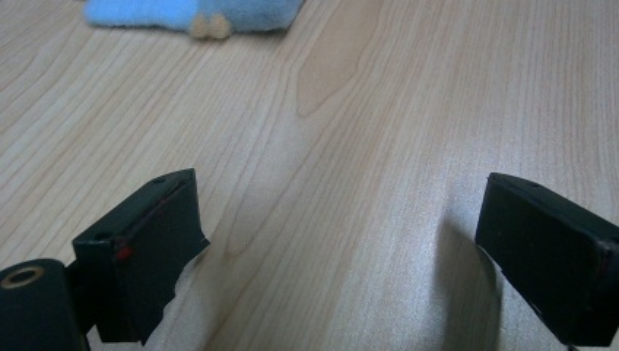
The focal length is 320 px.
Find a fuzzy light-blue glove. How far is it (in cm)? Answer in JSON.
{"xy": [212, 18], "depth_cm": 14.2}
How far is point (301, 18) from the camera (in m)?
0.154
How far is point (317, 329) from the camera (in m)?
0.090
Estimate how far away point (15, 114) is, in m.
0.131
